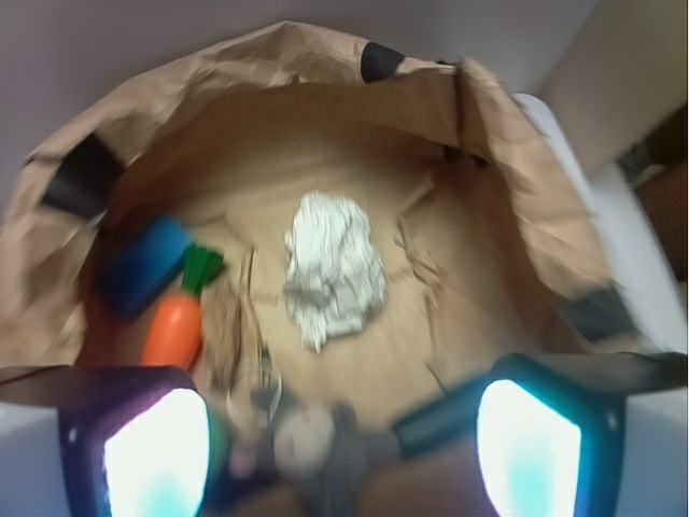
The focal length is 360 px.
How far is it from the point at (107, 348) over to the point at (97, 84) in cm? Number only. 14.2
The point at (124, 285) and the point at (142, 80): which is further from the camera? point at (124, 285)
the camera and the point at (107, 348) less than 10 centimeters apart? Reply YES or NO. NO
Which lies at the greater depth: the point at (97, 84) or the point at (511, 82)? point at (511, 82)
